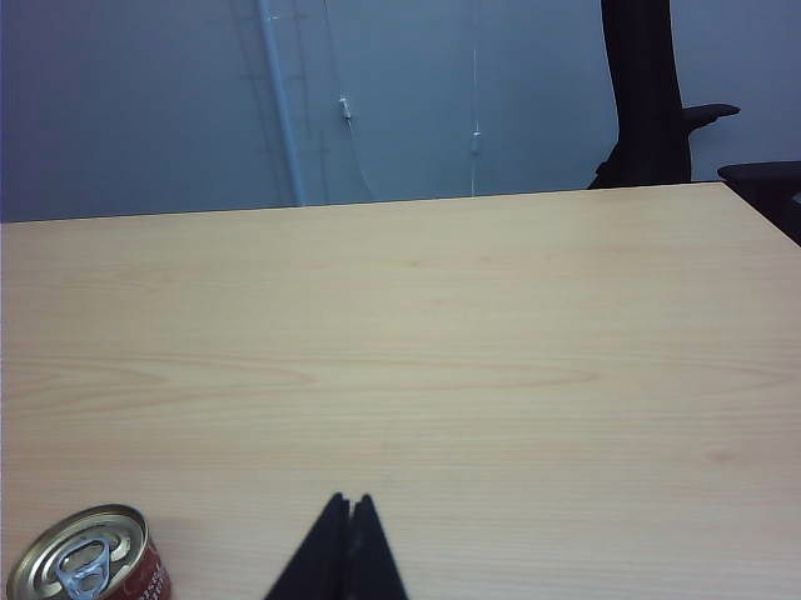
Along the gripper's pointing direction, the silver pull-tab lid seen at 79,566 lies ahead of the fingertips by 3.1 in.
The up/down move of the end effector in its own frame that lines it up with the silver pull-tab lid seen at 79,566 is 5.4 in down.
